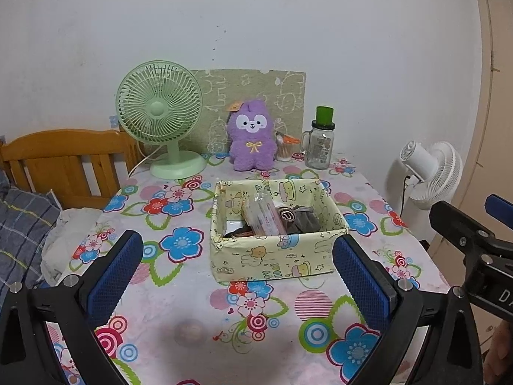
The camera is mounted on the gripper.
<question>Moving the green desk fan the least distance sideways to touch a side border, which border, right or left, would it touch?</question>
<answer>Left.</answer>
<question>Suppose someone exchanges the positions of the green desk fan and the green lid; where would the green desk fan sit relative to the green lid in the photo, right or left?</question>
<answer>Right.</answer>
